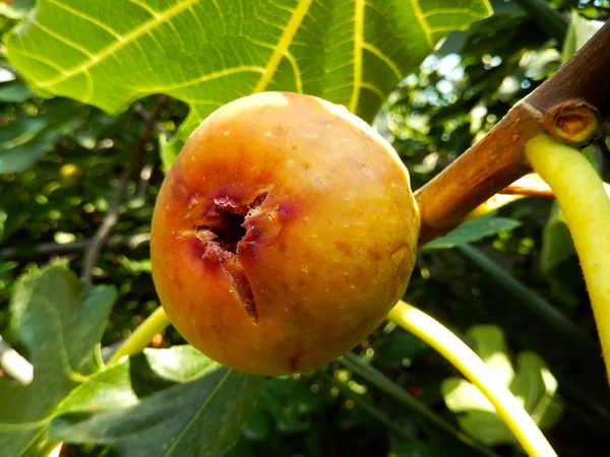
**Question:** Is the ripe fig at (283, 233) in excess of 10 centimeters from the lens? Format: JSON
**Answer:** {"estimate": true}

**Question:** Along the camera's viewing axis, how much farther is the small twig at (120, 195) than the green stem at (142, 335) in centimetres? Format: JSON
**Answer:** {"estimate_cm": 15.0}

**Question:** Find the depth of the point at (407, 64). (in centimetres) Format: JSON
**Answer:** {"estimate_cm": 19.5}

**Question:** distance from camera to the crack on fruit at (229, 242) in centimetres? Format: JSON
**Answer:** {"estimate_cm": 15.3}

**Question:** Please determine how far apart the crack on fruit at (229, 242) and the green stem at (142, 335) are. (in centimetres) Format: JSON
**Answer:** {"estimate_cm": 4.7}

**Question:** In this picture, how far from the camera is the point at (216, 304) in centimetres? Format: JSON
**Answer:** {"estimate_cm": 14.8}

